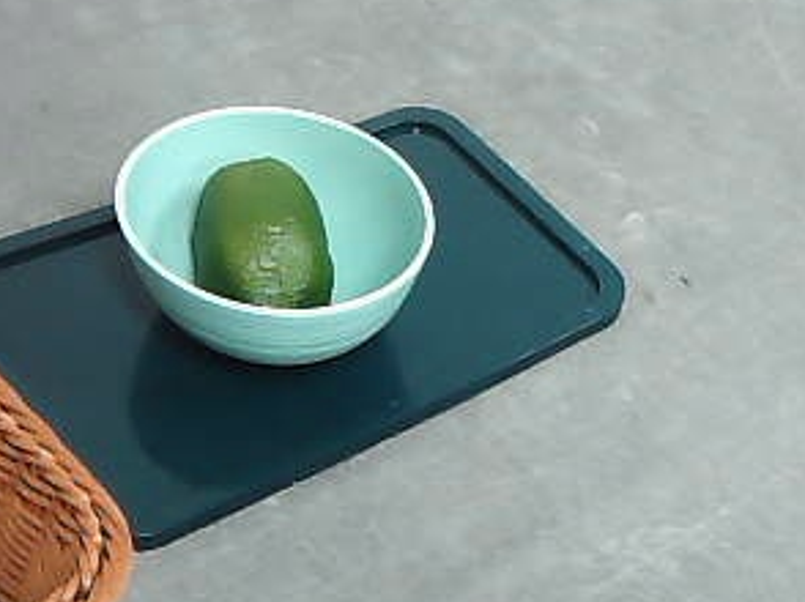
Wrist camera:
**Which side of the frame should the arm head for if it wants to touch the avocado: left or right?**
left

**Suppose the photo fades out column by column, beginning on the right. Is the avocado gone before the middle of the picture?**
no

